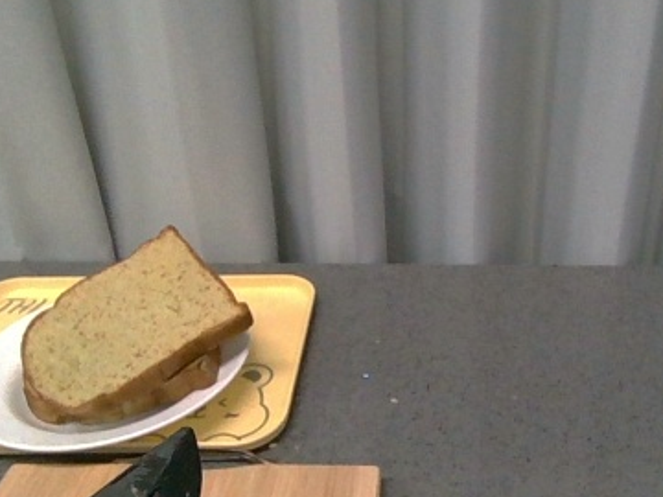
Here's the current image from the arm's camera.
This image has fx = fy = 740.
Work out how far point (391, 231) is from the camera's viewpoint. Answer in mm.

approximately 773 millimeters

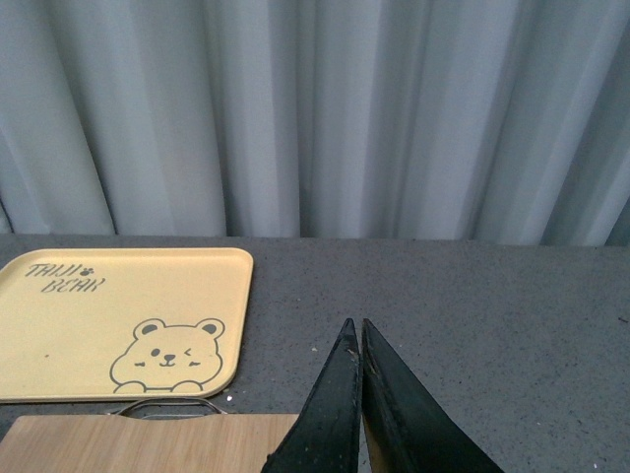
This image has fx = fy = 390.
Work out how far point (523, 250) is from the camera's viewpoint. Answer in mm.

approximately 568 millimeters

